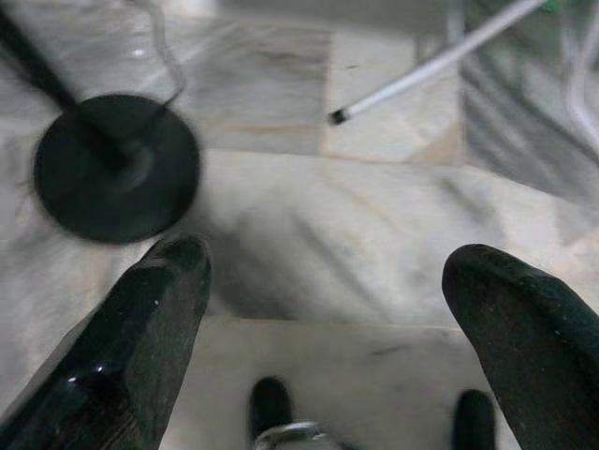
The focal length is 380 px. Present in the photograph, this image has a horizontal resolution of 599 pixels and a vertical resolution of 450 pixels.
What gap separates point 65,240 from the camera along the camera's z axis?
0.664 meters

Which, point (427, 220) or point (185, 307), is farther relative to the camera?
point (427, 220)

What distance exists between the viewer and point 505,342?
0.076m

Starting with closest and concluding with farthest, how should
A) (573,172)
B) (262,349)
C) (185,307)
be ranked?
1. (185,307)
2. (262,349)
3. (573,172)

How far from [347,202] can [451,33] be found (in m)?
0.371

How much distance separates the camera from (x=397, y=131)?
77.7 cm

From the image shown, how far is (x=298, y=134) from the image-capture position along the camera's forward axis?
762 mm

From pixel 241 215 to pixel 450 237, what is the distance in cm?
39.7

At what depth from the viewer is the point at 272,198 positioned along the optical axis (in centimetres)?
71.4

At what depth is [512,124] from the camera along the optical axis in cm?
81.3

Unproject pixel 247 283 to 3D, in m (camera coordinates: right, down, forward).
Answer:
(-0.098, 0.101, 0.668)

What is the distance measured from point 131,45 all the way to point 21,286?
1.723ft

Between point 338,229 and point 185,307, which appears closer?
point 185,307

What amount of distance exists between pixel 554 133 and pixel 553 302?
927mm

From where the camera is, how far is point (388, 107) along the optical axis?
792 mm

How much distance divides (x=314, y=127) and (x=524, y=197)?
0.449 meters

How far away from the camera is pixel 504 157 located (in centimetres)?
78.9

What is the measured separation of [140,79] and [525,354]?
2.863 feet

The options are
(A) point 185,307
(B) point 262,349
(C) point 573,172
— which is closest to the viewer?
(A) point 185,307

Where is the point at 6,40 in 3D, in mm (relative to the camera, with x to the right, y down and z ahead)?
(-295, -183, 376)

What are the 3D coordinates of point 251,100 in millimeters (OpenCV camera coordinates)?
(-108, -259, 786)

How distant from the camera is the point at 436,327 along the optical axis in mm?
677

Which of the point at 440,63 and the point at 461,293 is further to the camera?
the point at 440,63
